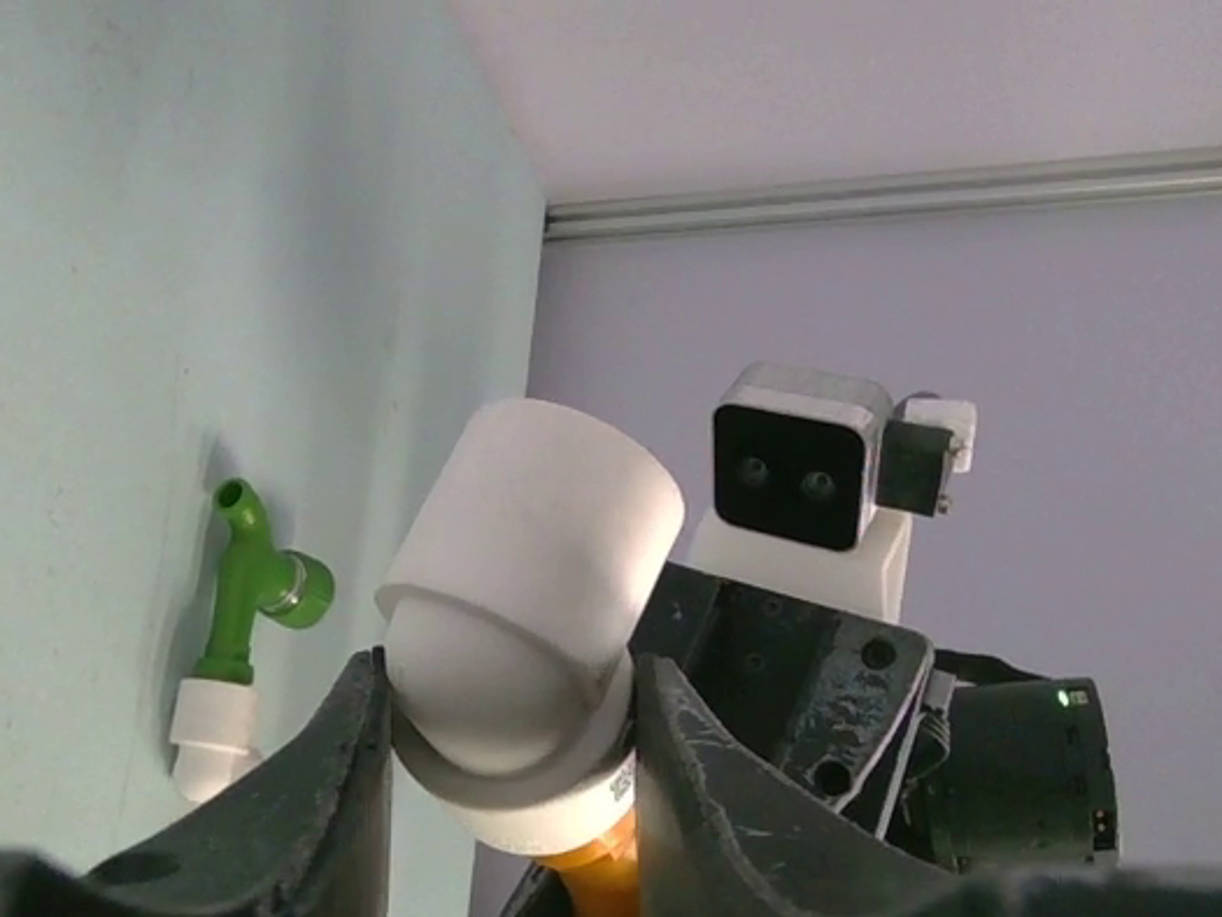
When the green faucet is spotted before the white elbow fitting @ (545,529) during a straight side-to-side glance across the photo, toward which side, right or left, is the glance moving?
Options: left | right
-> right
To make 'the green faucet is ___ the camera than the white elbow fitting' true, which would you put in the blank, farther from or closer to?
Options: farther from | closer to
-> farther from
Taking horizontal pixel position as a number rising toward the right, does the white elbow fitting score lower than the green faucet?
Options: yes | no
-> no
